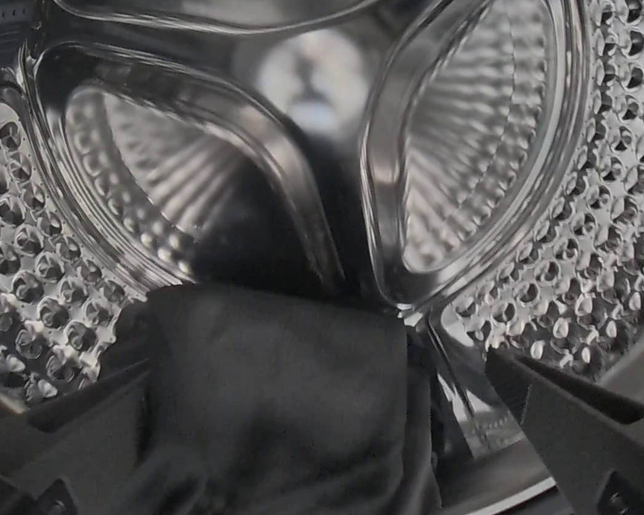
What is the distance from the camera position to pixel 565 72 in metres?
0.203

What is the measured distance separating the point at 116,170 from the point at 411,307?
1.047ft

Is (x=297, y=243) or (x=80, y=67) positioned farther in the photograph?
(x=297, y=243)

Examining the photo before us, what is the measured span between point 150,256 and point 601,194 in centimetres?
40.3

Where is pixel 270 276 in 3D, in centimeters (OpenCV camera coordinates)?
(-5.1, 2.0, 31.9)

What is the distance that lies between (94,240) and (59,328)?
92 mm

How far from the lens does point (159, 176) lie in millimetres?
251

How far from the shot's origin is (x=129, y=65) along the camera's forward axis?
185 millimetres

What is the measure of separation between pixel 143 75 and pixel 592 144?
36.5cm

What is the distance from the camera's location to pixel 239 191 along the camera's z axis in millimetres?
262

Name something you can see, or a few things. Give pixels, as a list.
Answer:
- drum (626,129)
- dark garment (280,447)

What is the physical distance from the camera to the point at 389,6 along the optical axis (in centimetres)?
17.1

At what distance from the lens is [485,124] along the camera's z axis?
10.01 inches

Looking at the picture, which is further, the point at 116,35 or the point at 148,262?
the point at 148,262

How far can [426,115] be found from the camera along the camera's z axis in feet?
0.783

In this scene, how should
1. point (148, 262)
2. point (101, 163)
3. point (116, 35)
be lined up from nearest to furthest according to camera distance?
point (116, 35) → point (101, 163) → point (148, 262)

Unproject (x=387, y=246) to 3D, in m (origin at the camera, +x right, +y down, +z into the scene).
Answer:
(0.063, -0.010, 0.306)

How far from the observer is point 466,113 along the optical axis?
9.71 inches
